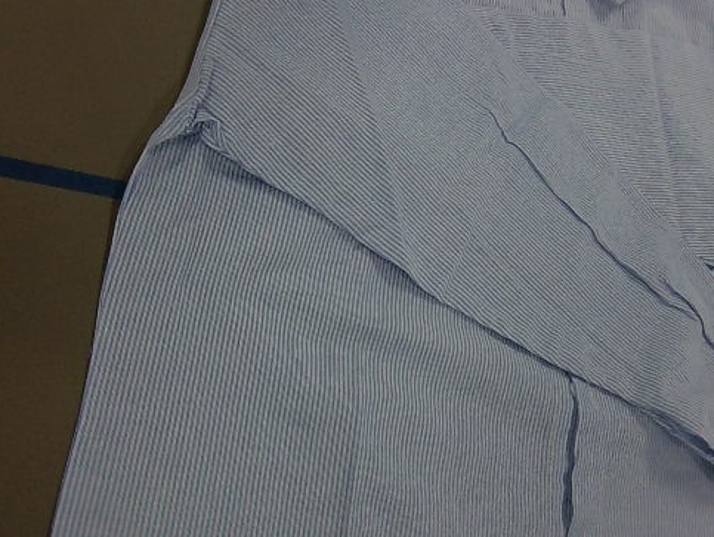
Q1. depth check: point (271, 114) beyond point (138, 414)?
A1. Yes.

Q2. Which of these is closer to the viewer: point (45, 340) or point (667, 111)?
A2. Point (45, 340).

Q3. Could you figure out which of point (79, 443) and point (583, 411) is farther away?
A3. Point (583, 411).

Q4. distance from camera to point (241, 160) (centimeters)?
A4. 36.7 cm.

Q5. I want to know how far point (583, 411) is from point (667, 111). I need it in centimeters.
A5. 25.4 cm.

